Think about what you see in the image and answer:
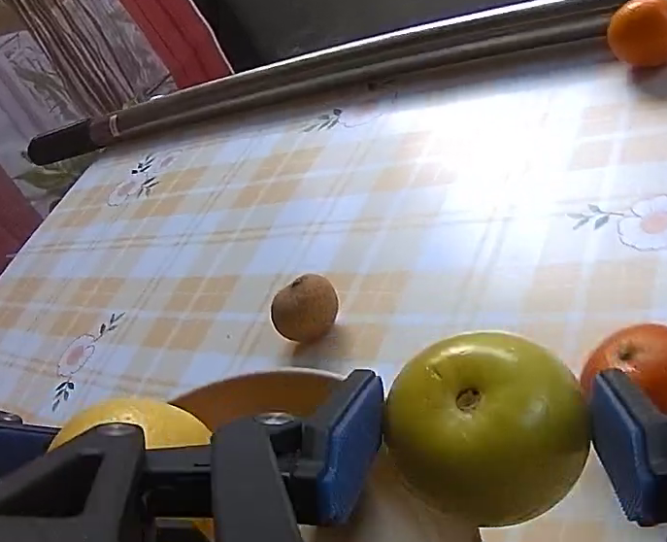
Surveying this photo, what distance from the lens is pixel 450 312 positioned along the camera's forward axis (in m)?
0.274

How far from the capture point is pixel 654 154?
0.273m

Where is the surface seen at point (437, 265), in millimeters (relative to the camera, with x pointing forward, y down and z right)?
(297, -2, 43)

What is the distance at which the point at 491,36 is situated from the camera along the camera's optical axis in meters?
0.389

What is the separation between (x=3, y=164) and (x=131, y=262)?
1.771ft

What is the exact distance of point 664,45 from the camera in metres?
0.298

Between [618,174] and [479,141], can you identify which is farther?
[479,141]

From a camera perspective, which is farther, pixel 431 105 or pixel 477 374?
pixel 431 105

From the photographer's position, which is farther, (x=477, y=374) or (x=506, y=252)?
(x=506, y=252)

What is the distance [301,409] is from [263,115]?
0.989ft

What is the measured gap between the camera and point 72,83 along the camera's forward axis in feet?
2.988

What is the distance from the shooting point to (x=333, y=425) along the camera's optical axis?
4.39 inches

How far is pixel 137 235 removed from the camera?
0.466 m

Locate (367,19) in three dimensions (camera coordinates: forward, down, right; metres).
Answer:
(1.580, -0.567, 0.065)

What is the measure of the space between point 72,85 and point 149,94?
11.8 centimetres

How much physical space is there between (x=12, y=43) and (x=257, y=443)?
0.910 meters

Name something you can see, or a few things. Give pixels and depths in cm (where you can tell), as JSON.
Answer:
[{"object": "mandarin", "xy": [649, 368]}, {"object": "green apple", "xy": [488, 426], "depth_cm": 12.6}]

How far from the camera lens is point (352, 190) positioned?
0.370m
